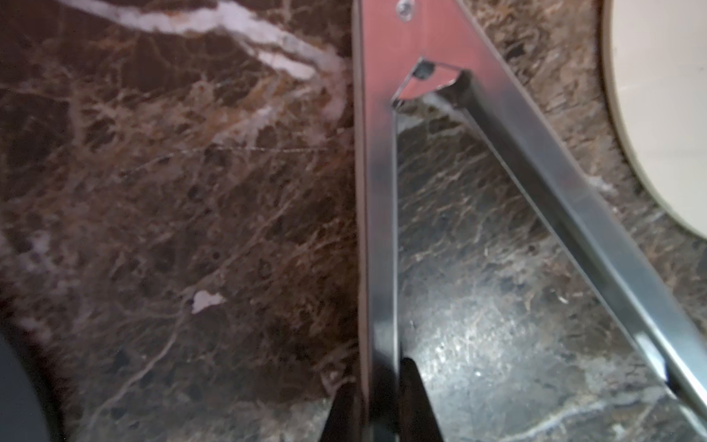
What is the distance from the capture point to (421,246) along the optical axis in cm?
9.2

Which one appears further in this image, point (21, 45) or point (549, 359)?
point (549, 359)

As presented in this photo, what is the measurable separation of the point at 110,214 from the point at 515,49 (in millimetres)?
118

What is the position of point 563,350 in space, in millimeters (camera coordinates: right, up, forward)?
(70, -40, 102)

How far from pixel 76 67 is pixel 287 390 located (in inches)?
3.85

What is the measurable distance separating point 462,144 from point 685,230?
0.084m

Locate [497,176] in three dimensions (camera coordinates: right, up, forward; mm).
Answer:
(43, 13, 89)

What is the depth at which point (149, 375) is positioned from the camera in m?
0.095

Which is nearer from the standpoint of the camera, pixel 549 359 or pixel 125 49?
pixel 125 49

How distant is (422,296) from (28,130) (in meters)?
0.111

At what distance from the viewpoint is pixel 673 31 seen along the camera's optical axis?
80 millimetres

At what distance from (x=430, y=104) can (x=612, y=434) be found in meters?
0.126

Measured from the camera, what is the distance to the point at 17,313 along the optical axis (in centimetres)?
8.9

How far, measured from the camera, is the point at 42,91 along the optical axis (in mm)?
79

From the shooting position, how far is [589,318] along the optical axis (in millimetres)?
100

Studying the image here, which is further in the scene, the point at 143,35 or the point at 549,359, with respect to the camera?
the point at 549,359

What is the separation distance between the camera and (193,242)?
88mm

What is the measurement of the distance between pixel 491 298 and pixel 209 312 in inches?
3.30

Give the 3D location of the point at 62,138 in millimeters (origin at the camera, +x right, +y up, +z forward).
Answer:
(-73, 20, 82)

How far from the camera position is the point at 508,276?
0.096 metres

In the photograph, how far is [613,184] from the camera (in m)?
0.092
